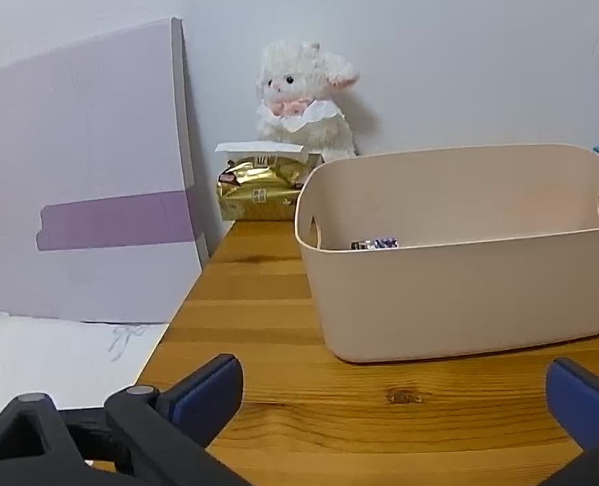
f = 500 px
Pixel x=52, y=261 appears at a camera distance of 96.9 cm.
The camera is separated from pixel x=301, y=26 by 78.6 cm.
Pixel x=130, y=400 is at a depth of 9.8 cm.
